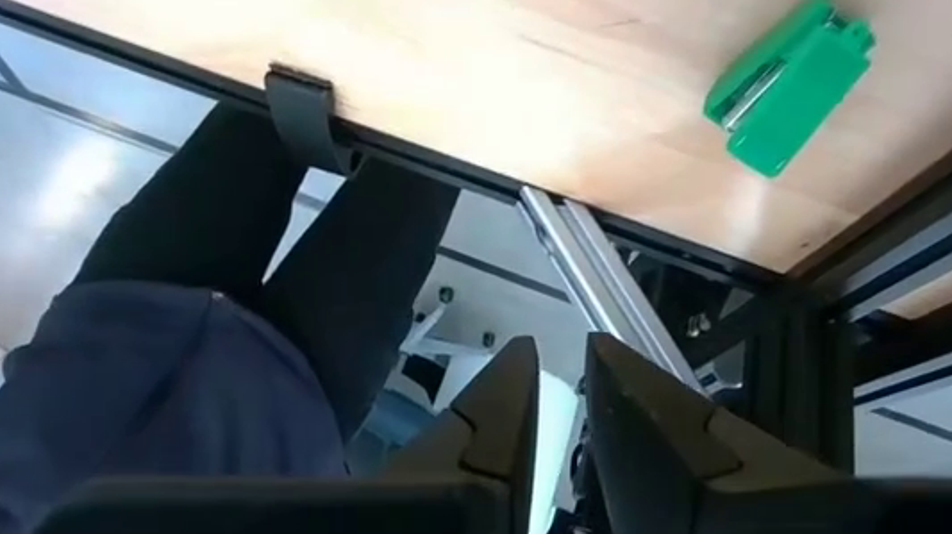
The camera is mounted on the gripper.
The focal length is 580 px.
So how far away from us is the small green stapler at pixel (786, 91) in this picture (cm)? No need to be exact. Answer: 13 cm.
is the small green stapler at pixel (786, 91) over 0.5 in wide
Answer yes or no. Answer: Yes.
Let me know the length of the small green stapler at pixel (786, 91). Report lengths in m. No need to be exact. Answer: 0.04 m.
